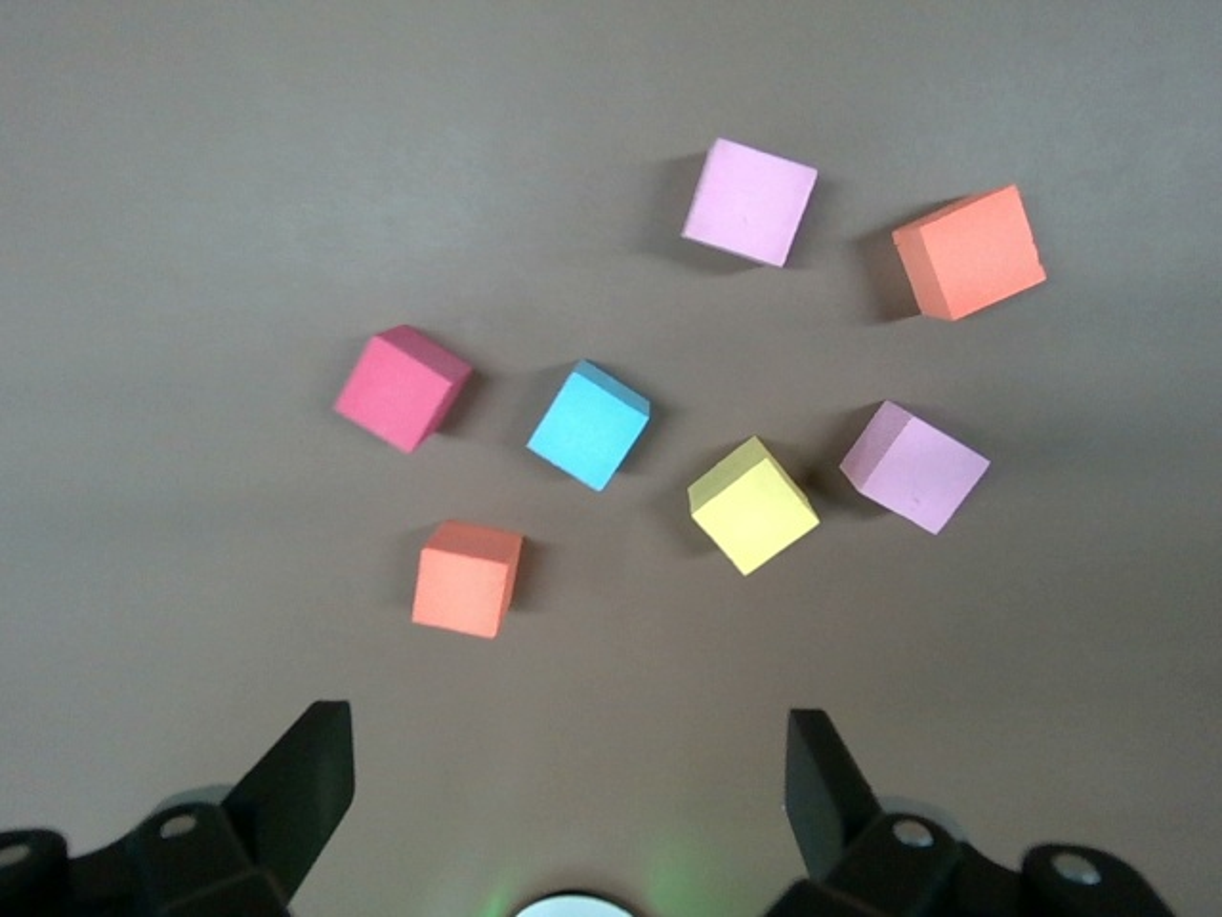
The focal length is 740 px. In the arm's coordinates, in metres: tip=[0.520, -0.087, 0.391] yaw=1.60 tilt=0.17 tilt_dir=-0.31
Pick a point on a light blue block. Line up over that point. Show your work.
Light blue block: pixel (596, 419)
Where the gripper would land: (629, 436)
Gap right in the picture ≈ -0.022 m
Gap up in the picture ≈ 0.012 m
Picture right, in the arm's axes = (cos(yaw), sin(yaw)) = (cos(1.60), sin(1.60)) = (-0.029, 1.000)
Picture up, in the arm's axes = (-sin(yaw), cos(yaw)) = (-1.000, -0.029)
Move = gap right · picture right + gap up · picture up = -0.022 · (-0.029, 1.000) + 0.012 · (-1.000, -0.029) = (-0.011, -0.022) m
Target = tip + move = (0.520, -0.087) + (-0.011, -0.022) = (0.509, -0.109) m
Length of the move = √((-0.011)² + (-0.022)²) = 0.025 m
Lined up before the move (within 0.02 m)? 0.025 ≥ 0.02, so no
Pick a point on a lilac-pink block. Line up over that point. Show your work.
Lilac-pink block: pixel (905, 463)
Where the gripper would land: (629, 436)
Gap right in the picture ≈ 0.181 m
Gap up in the picture ≈ -0.020 m
Picture right, in the arm's axes = (cos(yaw), sin(yaw)) = (cos(1.60), sin(1.60)) = (-0.029, 1.000)
Picture up, in the arm's axes = (-sin(yaw), cos(yaw)) = (-1.000, -0.029)
Move = gap right · picture right + gap up · picture up = 0.181 · (-0.029, 1.000) + (-0.020) · (-1.000, -0.029) = (0.015, 0.182) m
Target = tip + move = (0.520, -0.087) + (0.015, 0.182) = (0.535, 0.095) m
Length of the move = √(0.015² + 0.182²) = 0.183 m
Lined up before the move (within 0.02 m)? 0.183 ≥ 0.02, so no
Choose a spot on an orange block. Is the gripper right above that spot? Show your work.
Orange block: pixel (969, 256)
Where the gripper would land: (629, 436)
Gap right in the picture ≈ 0.209 m
Gap up in the picture ≈ 0.110 m
Picture right, in the arm's axes = (cos(yaw), sin(yaw)) = (cos(1.60), sin(1.60)) = (-0.029, 1.000)
Picture up, in the arm's axes = (-sin(yaw), cos(yaw)) = (-1.000, -0.029)
Move = gap right · picture right + gap up · picture up = 0.209 · (-0.029, 1.000) + 0.110 · (-1.000, -0.029) = (-0.116, 0.206) m
Target = tip + move = (0.520, -0.087) + (-0.116, 0.206) = (0.404, 0.119) m
Length of the move = √((-0.116)² + 0.206²) = 0.236 m
Lined up (within 0.02 m)? 0.236 ≥ 0.02, so no
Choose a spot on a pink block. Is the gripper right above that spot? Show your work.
Pink block: pixel (405, 383)
Where the gripper would land: (629, 436)
Gap right in the picture ≈ -0.147 m
Gap up in the picture ≈ 0.038 m
Picture right, in the arm's axes = (cos(yaw), sin(yaw)) = (cos(1.60), sin(1.60)) = (-0.029, 1.000)
Picture up, in the arm's axes = (-sin(yaw), cos(yaw)) = (-1.000, -0.029)
Move = gap right · picture right + gap up · picture up = -0.147 · (-0.029, 1.000) + 0.038 · (-1.000, -0.029) = (-0.034, -0.148) m
Target = tip + move = (0.520, -0.087) + (-0.034, -0.148) = (0.486, -0.235) m
Length of the move = √((-0.034)² + (-0.148)²) = 0.152 m
Lined up (within 0.02 m)? 0.152 ≥ 0.02, so no
